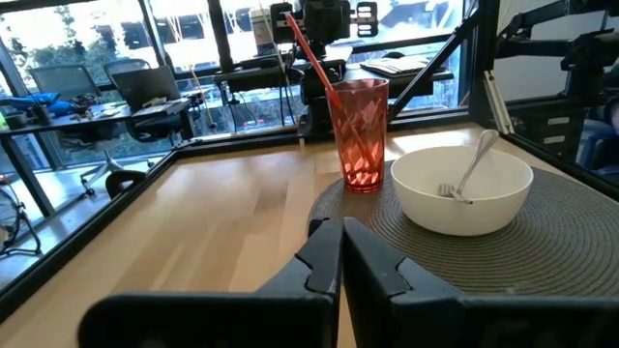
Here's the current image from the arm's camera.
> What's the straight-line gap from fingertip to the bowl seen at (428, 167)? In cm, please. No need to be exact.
About 35 cm.
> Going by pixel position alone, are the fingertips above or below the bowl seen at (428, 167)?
Below.
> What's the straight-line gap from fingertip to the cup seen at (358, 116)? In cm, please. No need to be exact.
About 34 cm.
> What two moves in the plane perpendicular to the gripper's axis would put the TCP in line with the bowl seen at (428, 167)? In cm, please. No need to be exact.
15 cm right and 8 cm down.
